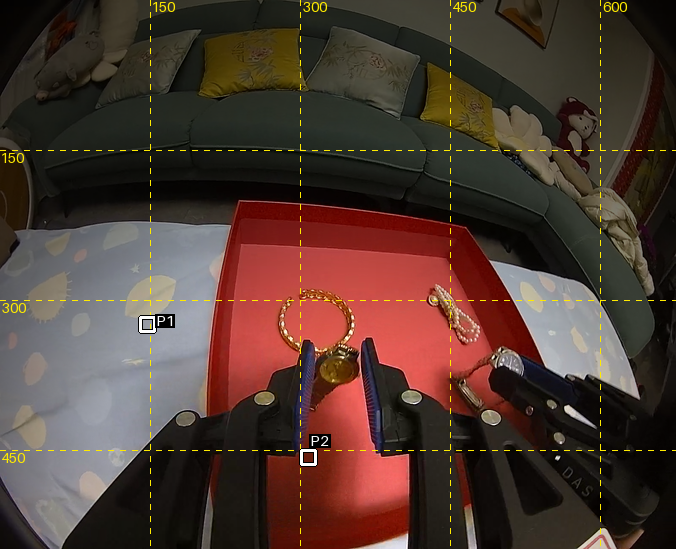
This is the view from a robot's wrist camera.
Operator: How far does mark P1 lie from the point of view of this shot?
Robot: 0.159 m
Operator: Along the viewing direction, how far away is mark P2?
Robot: 0.134 m
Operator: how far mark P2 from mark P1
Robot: 0.150 m
